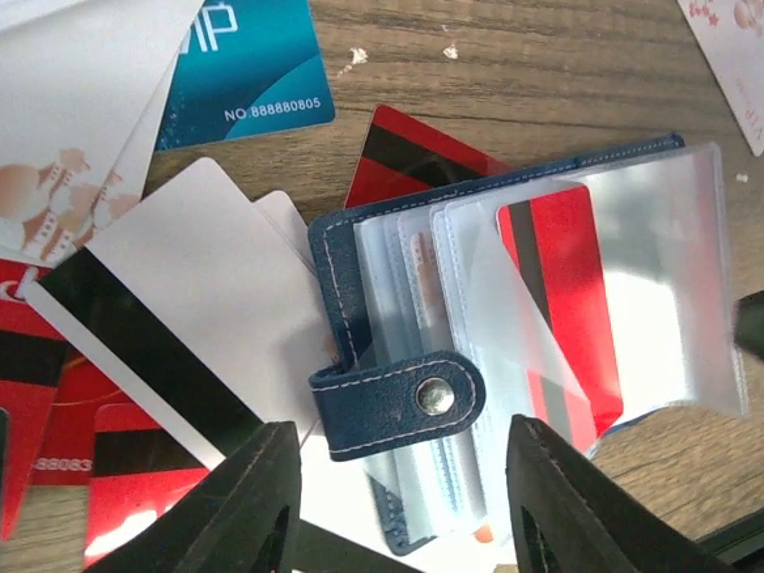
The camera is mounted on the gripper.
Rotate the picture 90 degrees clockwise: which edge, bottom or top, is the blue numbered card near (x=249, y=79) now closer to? top
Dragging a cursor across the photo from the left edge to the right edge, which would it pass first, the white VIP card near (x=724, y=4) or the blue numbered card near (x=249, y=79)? the blue numbered card
